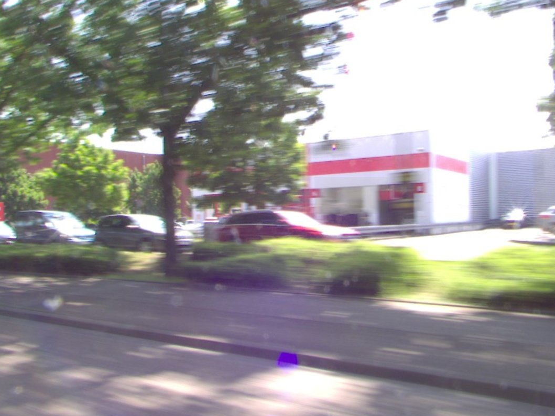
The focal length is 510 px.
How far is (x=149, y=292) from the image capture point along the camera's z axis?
33.7ft

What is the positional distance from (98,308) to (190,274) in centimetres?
259

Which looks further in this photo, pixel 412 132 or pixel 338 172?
pixel 338 172

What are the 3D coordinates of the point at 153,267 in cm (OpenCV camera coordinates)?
(-352, 165, 1494)

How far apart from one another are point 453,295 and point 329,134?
391 centimetres

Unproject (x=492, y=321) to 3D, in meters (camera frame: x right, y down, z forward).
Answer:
(2.83, 1.44, 6.55)

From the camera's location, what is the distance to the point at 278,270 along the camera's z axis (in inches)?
395

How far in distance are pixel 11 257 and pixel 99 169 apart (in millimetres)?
21097

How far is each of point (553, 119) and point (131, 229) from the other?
17.6m

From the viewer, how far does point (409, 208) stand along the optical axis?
37.3 feet

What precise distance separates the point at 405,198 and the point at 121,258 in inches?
316

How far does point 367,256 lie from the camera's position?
32.4 ft

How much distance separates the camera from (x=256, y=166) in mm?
26568

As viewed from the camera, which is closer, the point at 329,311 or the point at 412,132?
the point at 329,311

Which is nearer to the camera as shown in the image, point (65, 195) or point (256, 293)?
point (256, 293)

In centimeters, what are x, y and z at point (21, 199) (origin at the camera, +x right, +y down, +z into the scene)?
(-2714, -81, 5690)

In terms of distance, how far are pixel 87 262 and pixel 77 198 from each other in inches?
880

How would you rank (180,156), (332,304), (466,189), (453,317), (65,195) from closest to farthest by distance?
(453,317)
(332,304)
(180,156)
(65,195)
(466,189)

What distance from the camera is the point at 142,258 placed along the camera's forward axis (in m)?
16.1

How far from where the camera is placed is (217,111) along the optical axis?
11668 millimetres

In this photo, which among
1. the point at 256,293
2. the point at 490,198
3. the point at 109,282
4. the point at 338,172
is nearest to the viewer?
the point at 256,293

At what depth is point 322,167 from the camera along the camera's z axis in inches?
1588

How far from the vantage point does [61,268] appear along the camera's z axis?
14.1 m
